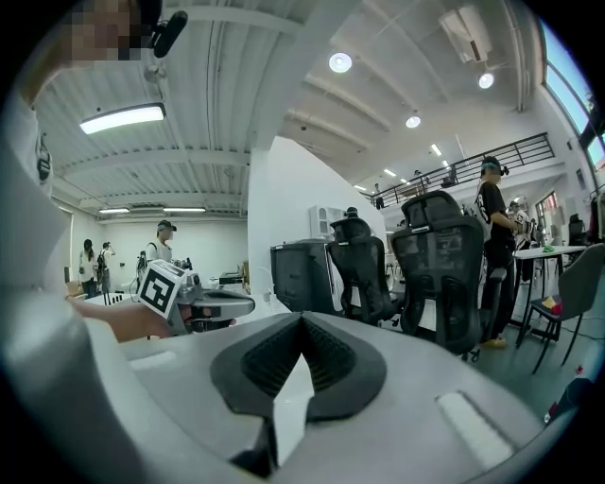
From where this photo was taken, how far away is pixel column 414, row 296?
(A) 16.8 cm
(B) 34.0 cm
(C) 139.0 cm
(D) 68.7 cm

D

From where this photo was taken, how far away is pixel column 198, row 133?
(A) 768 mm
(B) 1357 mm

B

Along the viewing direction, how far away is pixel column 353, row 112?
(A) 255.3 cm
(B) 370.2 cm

B

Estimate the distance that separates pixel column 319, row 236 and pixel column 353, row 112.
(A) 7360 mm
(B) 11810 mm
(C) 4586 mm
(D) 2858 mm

C

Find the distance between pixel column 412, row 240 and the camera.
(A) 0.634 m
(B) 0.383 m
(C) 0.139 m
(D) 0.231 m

A

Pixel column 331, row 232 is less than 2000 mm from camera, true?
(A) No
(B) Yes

A

